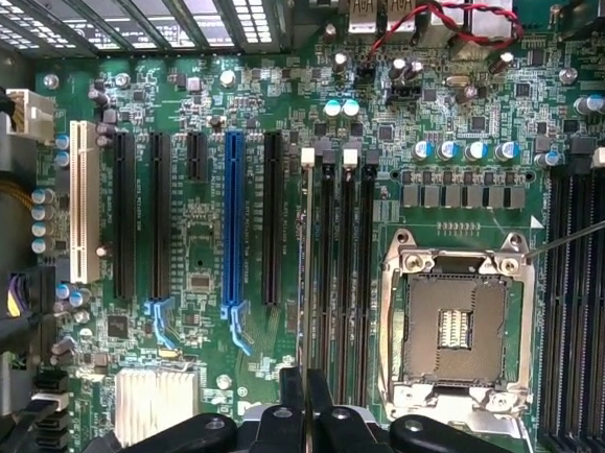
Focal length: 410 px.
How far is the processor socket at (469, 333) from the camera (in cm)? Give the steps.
Physical size ≈ 7.7 cm
Edge pixels: (380, 331), (531, 335)
Size in the image = sqrt((531 - 380)^2 + (335 - 331)^2) = 151 px
Depth = focal length * physical size / size in the image = 410 * 7.7 / 151 = 20.9 cm
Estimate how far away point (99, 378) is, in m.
0.235
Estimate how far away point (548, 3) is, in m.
0.192
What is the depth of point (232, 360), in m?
0.227
